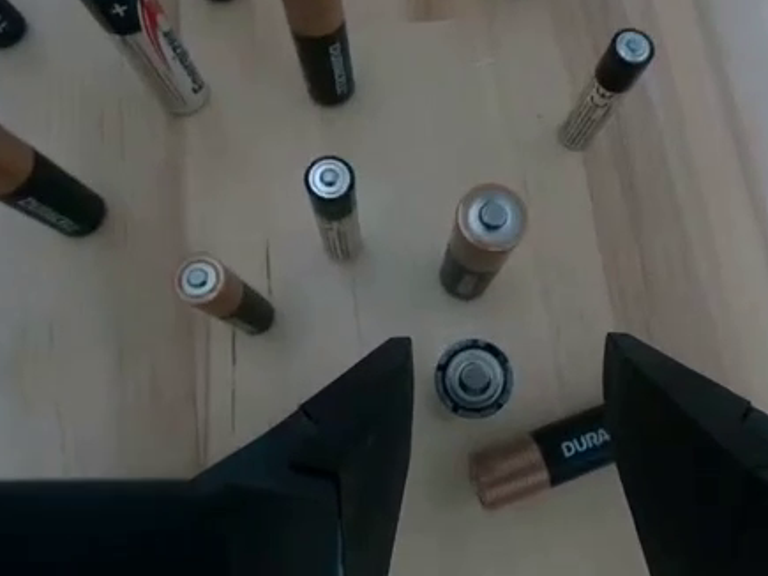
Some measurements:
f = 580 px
The straight-line distance between the gripper tips and the copper battery near column 216, row 292 is 5.5 centimetres.
The up/down move of the end effector in its own frame that lines it up with the silver battery near column 329, row 175 is 3.2 centimetres up.
The TCP must translate sideways to align with the silver battery near column 329, row 175, by 3.3 centimetres to the left.
Looking through the camera, the silver battery near column 329, row 175 is about 11.4 centimetres away.
